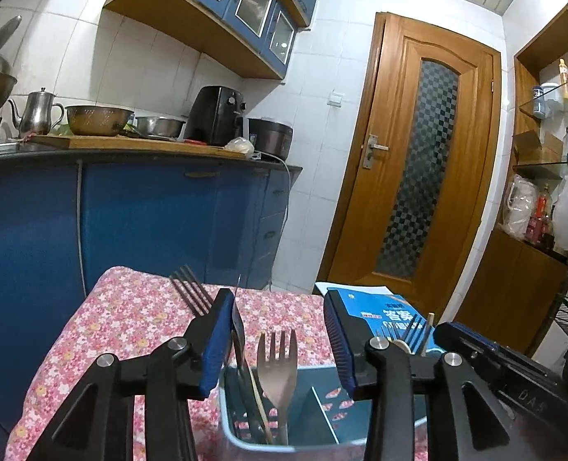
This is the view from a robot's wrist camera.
What is the depth value of pixel (334,320)?
=> 0.096 m
Do you have the floral desk in sight? (yes/no)
=> Yes
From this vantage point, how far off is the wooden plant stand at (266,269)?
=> I don't see the wooden plant stand anywhere in the frame.
How much distance separates the camera from pixel (381,206)?
=> 1.275 m
Locate a fork with one point.
=> (277,362)
